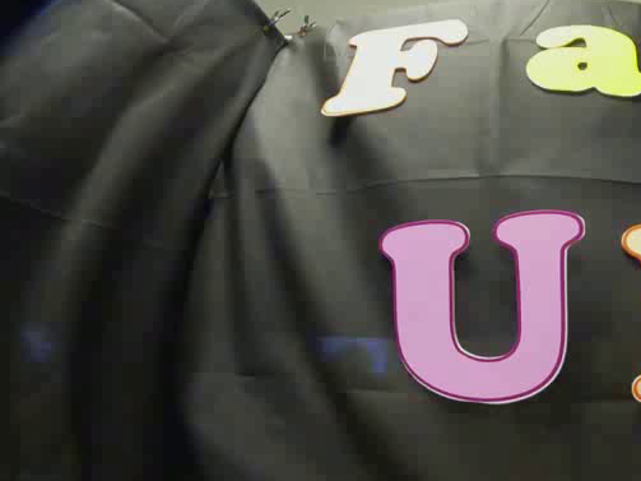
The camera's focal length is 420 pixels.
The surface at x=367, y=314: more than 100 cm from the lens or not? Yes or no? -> no
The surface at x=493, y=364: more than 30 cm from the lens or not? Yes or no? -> yes
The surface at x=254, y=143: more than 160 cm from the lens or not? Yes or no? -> no
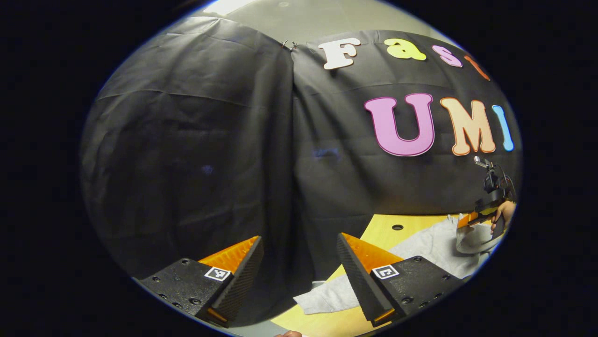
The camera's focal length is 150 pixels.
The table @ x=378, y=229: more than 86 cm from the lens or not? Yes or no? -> no
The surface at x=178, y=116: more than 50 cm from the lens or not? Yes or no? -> no
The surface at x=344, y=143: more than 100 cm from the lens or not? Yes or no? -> no
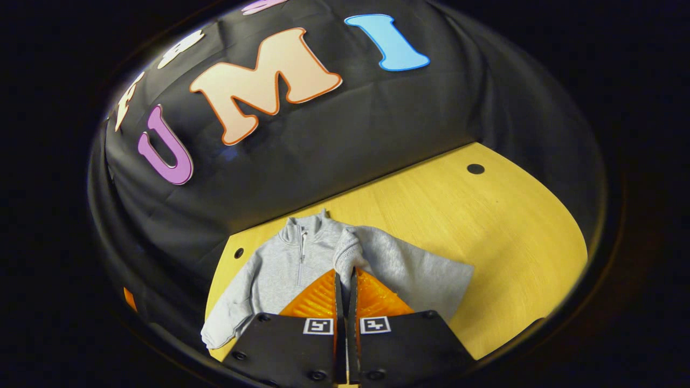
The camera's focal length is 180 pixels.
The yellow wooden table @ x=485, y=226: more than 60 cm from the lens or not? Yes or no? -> no
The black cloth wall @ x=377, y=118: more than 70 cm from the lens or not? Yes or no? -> no
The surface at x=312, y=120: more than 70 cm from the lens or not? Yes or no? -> no
